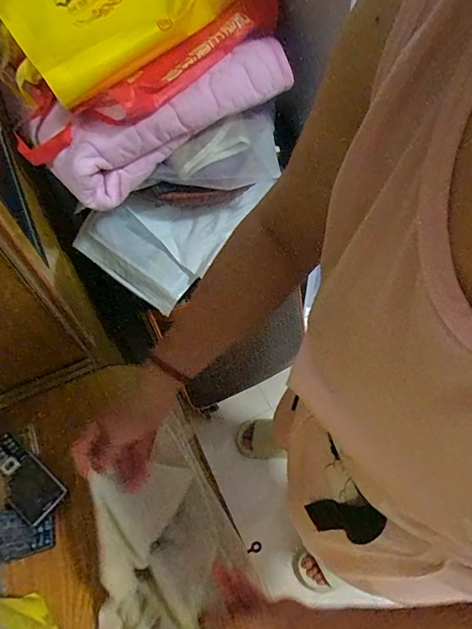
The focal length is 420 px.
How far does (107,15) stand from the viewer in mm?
686

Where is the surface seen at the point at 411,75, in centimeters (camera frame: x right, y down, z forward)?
(8.1, -11.0, 18.9)

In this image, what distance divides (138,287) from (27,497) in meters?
0.44

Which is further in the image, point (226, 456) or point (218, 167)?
point (226, 456)

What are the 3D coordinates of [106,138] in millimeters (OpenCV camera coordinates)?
(-208, -285, 677)

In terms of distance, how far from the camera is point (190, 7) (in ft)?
2.08

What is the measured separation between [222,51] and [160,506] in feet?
2.27

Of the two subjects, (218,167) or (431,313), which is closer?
(431,313)

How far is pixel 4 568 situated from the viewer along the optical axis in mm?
508

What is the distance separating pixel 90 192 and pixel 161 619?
0.61 meters

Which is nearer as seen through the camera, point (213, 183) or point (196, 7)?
point (196, 7)

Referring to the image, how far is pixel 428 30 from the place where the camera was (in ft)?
0.58

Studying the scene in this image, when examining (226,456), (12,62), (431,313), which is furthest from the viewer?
(226,456)

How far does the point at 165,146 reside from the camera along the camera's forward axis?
735mm

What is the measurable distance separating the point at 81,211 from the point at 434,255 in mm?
804

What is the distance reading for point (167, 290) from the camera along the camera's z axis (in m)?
0.86

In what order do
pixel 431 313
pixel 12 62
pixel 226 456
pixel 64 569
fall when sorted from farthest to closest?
1. pixel 226 456
2. pixel 12 62
3. pixel 64 569
4. pixel 431 313

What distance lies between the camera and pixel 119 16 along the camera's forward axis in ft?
2.26

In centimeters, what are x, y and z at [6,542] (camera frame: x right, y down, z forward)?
(-26.9, 26.7, 51.2)

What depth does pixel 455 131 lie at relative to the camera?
0.18m

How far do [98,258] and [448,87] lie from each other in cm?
81.1

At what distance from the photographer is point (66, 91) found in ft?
2.12

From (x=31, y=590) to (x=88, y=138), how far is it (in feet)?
2.08
